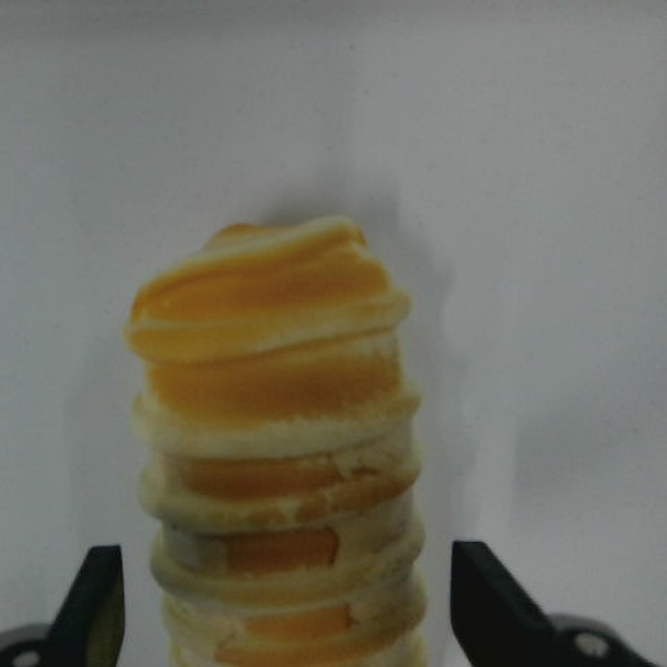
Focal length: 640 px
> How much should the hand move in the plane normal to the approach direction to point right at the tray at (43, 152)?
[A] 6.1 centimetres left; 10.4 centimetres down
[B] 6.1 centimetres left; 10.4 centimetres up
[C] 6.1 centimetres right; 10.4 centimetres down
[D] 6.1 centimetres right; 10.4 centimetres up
B
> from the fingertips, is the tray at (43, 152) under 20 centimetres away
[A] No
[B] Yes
B
